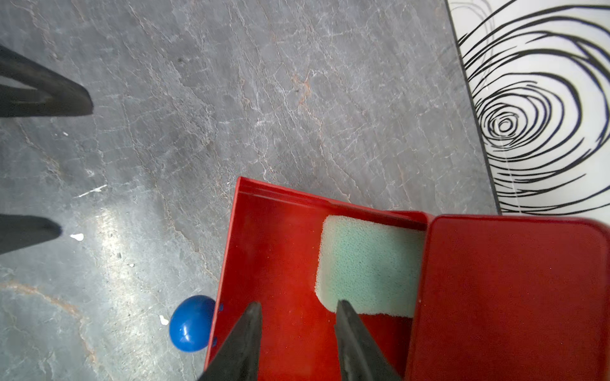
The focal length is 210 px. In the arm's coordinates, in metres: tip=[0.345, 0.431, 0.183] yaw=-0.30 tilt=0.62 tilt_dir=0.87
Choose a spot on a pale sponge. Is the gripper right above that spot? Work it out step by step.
Pale sponge: pixel (369, 265)
Going straight down, the gripper lands at: (261, 248)
Offset right in the picture ≈ 0.077 m
Offset up in the picture ≈ 0.001 m
Picture right, in the arm's axes = (cos(yaw), sin(yaw)) = (cos(-0.30), sin(-0.30)) = (0.955, -0.296)
Picture up, in the arm's axes = (-sin(yaw), cos(yaw)) = (0.296, 0.955)
Move = offset right * picture right + offset up * picture up = 0.077 * (0.955, -0.296) + 0.001 * (0.296, 0.955) = (0.074, -0.022) m
Goal = tip + move = (0.345, 0.431) + (0.074, -0.022) = (0.419, 0.409) m
Length of the move = sqrt(0.074^2 + (-0.022)^2) = 0.077 m
Lined up (within 0.02 m)? 0.077 >= 0.02, so no
